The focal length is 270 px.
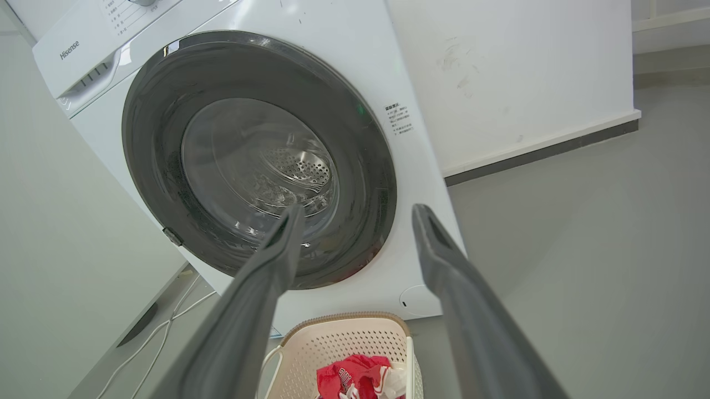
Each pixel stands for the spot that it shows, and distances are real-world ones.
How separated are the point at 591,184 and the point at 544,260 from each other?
0.336 meters

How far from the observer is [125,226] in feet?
3.899

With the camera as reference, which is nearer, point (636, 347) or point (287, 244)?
point (287, 244)

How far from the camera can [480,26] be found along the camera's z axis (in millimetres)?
820

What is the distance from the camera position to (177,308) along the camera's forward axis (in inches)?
47.84

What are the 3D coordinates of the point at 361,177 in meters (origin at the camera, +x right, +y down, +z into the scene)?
(0.015, -0.030, 0.434)

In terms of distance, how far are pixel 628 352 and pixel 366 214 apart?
0.524 meters

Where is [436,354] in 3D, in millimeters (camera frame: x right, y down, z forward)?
(185, 348, 592)

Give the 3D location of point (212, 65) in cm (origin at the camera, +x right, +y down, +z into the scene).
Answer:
(-19.2, -18.1, 37.7)

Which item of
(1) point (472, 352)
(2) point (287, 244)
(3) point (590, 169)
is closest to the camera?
(1) point (472, 352)

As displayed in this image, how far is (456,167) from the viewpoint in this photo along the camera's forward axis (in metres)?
1.067

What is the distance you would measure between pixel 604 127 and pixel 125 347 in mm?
2037

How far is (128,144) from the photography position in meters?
0.470

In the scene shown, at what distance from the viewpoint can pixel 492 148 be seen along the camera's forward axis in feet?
3.303

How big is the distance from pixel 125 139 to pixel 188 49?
227 millimetres

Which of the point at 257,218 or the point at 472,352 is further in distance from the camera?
the point at 257,218

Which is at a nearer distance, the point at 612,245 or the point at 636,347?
the point at 636,347

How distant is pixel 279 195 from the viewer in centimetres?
57.9

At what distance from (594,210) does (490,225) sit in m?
0.266

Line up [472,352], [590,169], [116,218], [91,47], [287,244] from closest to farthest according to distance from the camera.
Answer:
[472,352], [287,244], [91,47], [590,169], [116,218]

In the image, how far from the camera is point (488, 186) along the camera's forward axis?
1.012m

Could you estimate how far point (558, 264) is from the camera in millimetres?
648

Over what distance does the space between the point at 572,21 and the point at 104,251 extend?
1.851m
